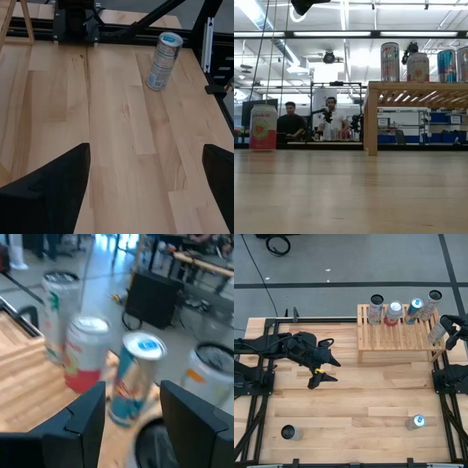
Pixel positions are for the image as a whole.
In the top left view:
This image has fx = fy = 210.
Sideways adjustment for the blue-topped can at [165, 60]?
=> 6.0 cm right, approximately.
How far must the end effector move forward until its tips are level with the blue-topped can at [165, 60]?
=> About 38.3 cm, forward only.
